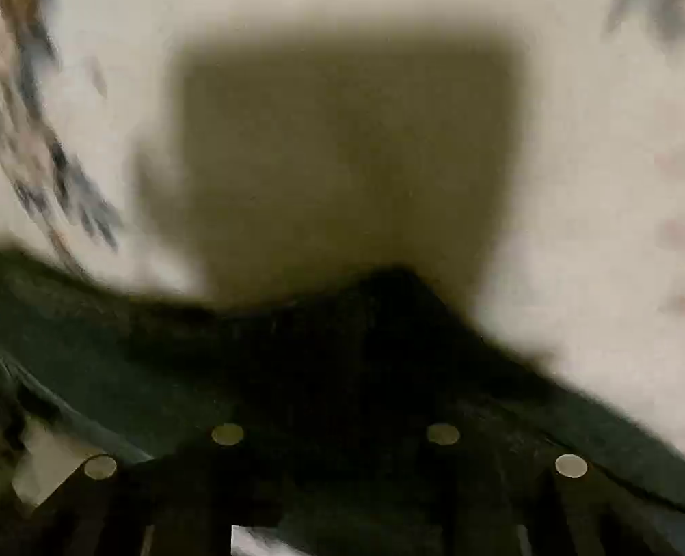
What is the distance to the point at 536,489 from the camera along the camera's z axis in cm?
7.7

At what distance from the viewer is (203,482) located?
0.076 meters

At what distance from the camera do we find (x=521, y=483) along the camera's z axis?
0.079m

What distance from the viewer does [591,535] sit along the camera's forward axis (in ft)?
0.180

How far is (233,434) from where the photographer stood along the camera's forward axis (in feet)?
0.312
